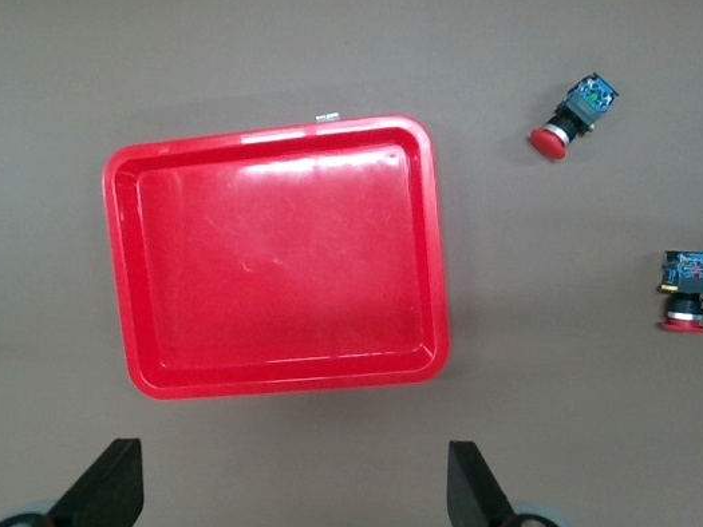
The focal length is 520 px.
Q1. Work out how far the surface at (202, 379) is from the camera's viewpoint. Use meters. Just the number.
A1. 0.545

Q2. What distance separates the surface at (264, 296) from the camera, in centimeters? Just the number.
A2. 54.7

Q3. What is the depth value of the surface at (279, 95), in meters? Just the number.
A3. 0.524

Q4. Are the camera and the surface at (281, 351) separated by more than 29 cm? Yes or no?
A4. yes

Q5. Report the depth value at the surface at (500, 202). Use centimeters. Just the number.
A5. 53.1

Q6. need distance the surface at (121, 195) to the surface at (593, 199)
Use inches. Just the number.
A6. 18.8

